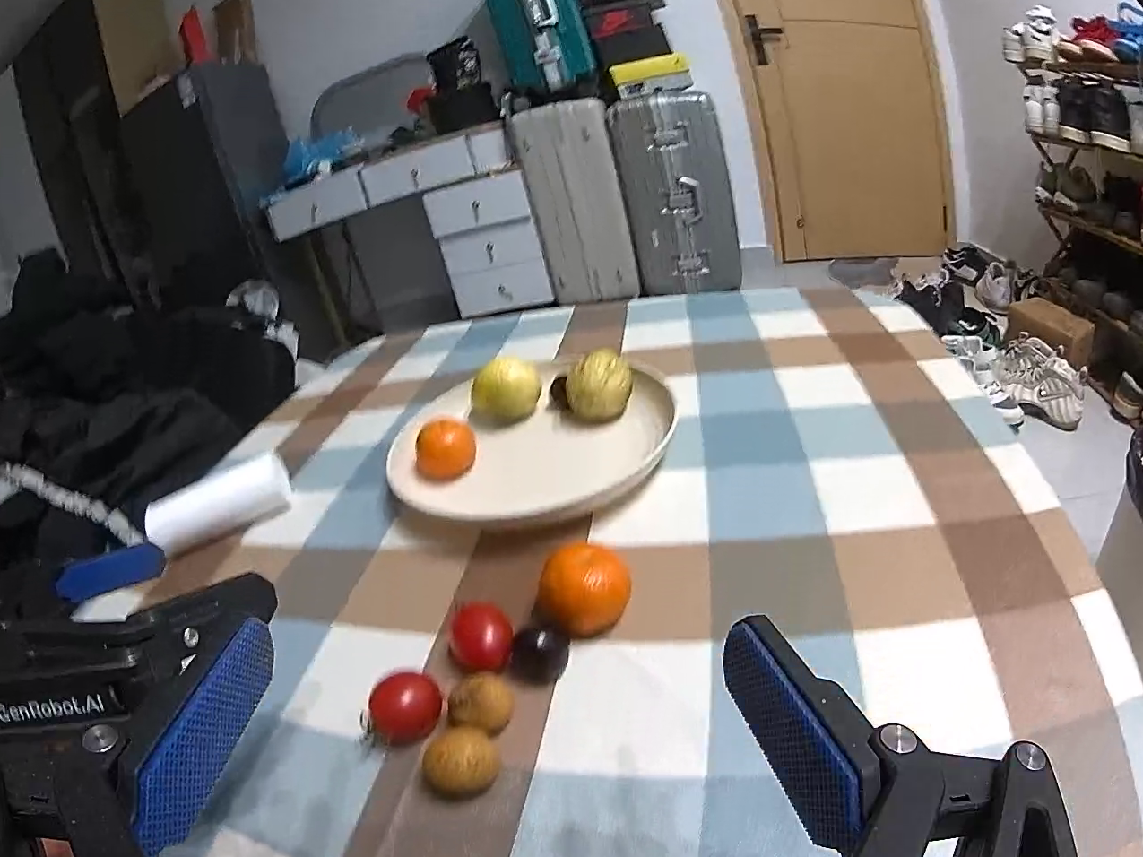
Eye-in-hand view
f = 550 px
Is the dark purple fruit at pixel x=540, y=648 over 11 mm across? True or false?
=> True
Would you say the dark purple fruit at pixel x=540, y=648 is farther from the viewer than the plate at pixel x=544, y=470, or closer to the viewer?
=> closer
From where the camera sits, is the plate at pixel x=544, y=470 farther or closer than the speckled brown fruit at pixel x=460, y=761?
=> farther
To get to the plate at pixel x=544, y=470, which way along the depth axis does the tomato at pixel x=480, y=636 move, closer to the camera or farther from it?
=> farther
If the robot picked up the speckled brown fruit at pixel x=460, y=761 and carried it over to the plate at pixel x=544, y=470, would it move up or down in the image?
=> up
